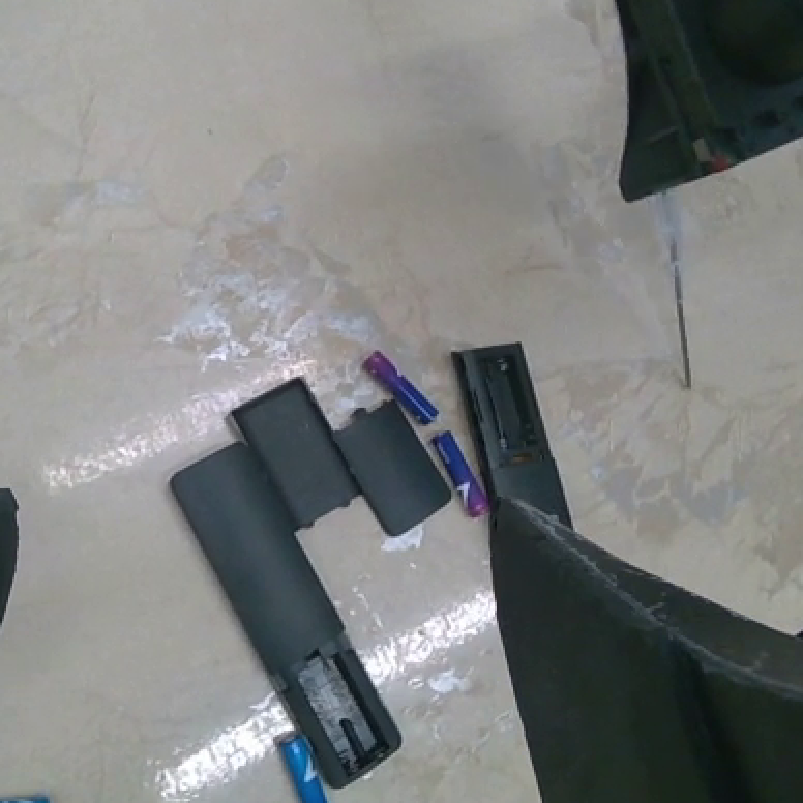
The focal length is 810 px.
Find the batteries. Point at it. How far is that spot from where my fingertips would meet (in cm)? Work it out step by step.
Where the fingertips would meet: pixel (250, 515), depth ≈ 14.8 cm
Batteries: pixel (400, 383), depth ≈ 38.7 cm
Forward = object depth - fingertip depth = 38.7 - 14.8 = 23.9 cm
Right of the fingertips ≈ 5.9 cm
Down from the fingertips ≈ -2.3 cm
Distance = √(forward² + right² + down²) = √(23.9² + 5.9² + (-2.3)²) = 24.7 cm
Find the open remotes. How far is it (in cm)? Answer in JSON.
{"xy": [282, 603], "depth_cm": 34.1}
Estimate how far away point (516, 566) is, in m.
0.132
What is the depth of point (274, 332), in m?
0.385
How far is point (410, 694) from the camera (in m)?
0.358
